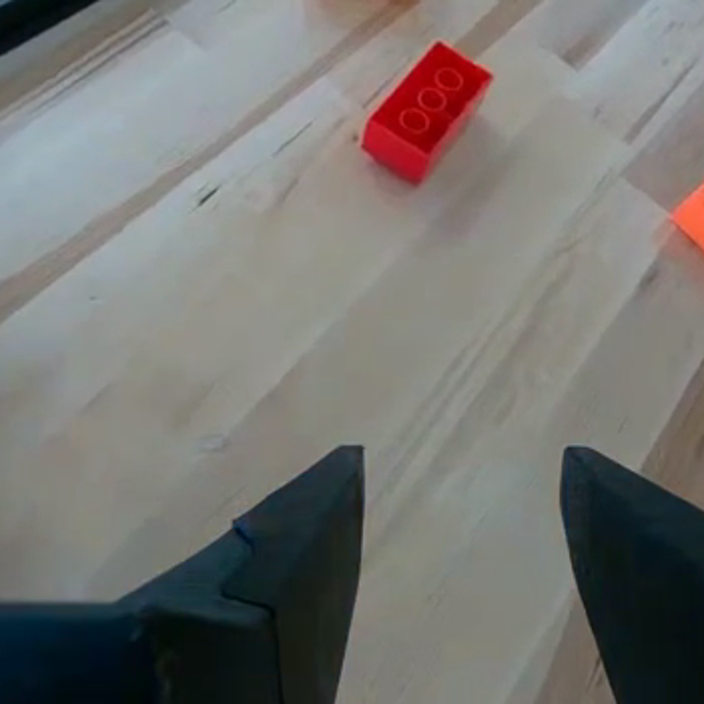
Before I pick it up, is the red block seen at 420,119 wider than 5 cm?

No.

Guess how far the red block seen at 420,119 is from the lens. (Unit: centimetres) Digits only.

29

